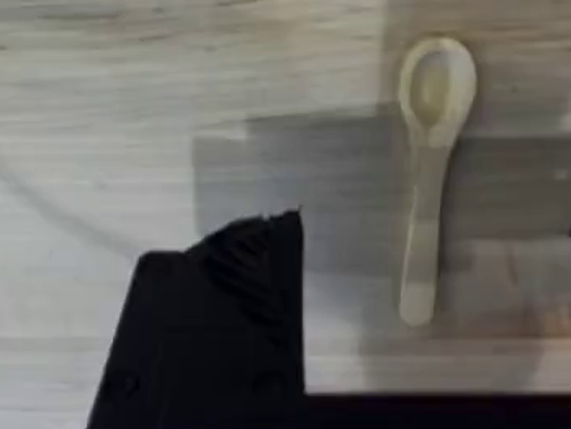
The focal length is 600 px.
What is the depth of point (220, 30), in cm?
19.8
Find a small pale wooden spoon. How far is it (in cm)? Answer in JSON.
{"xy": [437, 71], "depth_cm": 20.1}
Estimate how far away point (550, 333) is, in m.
0.240
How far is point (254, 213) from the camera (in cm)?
22.4
